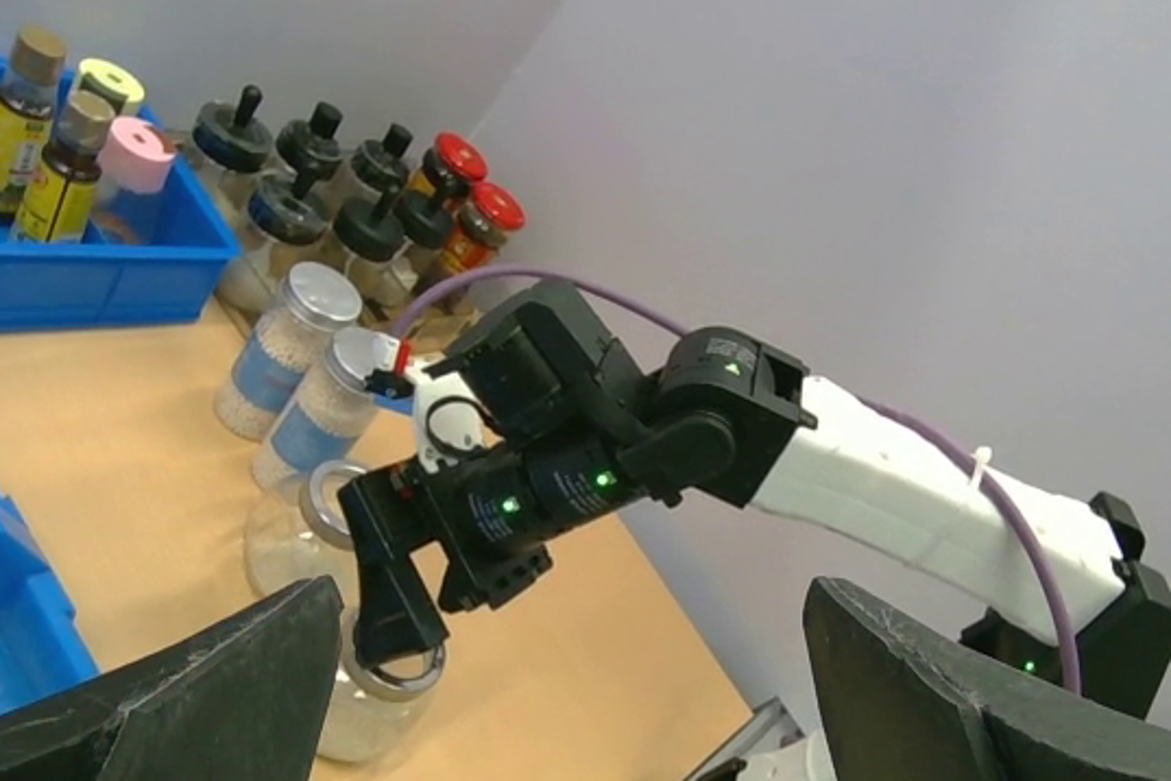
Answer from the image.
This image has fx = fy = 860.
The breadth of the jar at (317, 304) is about 4.9 cm.
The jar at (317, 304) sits 59.4 cm from the camera.
